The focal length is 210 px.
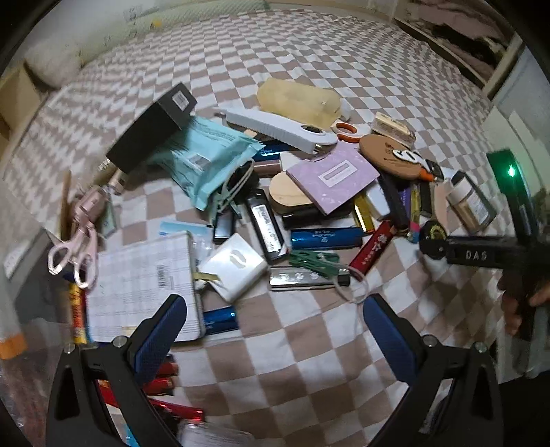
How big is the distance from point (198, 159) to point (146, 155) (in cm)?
6.6

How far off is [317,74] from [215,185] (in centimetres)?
34.8

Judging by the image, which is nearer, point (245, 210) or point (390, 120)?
point (245, 210)

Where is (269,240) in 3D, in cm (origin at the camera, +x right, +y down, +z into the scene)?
(-0.4, 0.5, 20.6)

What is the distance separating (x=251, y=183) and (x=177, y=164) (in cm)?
8.6

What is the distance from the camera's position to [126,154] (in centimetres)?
18.6

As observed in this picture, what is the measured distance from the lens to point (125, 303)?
163 mm

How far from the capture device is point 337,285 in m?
0.190

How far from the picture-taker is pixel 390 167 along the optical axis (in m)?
0.217

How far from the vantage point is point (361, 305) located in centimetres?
19.0

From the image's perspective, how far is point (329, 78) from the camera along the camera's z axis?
1.099 feet

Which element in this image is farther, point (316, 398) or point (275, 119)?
point (275, 119)

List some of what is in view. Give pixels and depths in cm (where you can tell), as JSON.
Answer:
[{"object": "silver lighter", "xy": [301, 279], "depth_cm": 19.5}, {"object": "clear container", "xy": [21, 344]}, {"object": "white charger", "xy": [235, 266], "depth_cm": 18.1}]

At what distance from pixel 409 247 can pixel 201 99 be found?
386mm

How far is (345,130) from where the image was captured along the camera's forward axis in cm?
27.9

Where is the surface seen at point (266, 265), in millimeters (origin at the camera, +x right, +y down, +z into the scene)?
(-5, 26, 187)

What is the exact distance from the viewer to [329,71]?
34.5cm

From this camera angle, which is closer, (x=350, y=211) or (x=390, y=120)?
(x=350, y=211)
